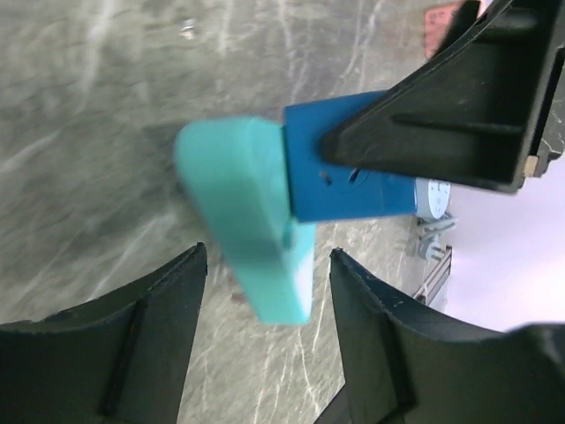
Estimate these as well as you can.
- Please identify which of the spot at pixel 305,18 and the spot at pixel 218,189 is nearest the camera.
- The spot at pixel 218,189, it seems.
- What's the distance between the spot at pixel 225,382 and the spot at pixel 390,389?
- approx 242 mm
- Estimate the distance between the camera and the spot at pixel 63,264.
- About 169 mm.
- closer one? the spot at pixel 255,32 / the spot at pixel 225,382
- Closer: the spot at pixel 255,32
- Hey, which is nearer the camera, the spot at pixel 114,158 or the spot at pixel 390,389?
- That would be the spot at pixel 390,389.
